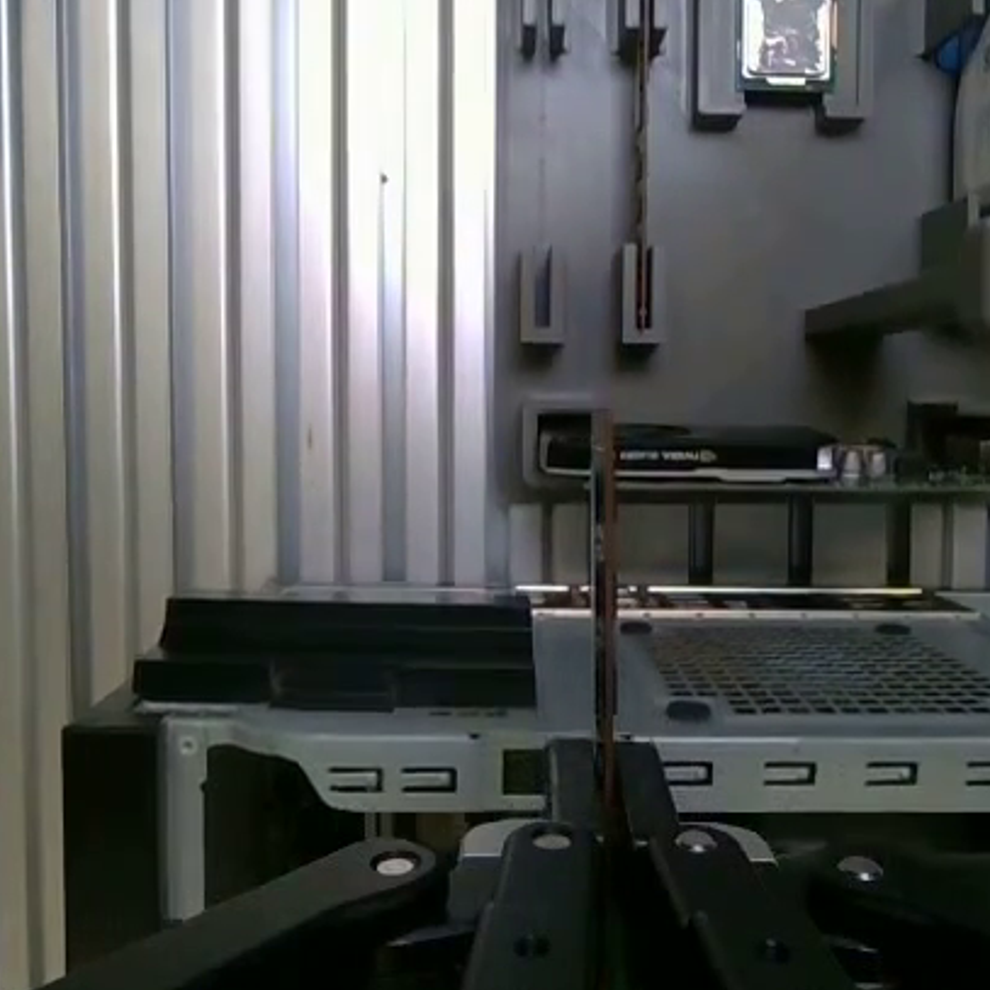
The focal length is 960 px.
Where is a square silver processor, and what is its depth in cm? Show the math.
Location: (784, 23)
Edges: (740, 38), (833, 38)
Size in pixels = 833 - 740 = 93 px
Real size ≈ 3.3 cm
Depth = focal length × real size / size in pixels = 960 × 3.3 / 93 = 34.1 cm
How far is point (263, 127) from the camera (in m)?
0.355
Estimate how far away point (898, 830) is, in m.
0.222
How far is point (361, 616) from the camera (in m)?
0.230
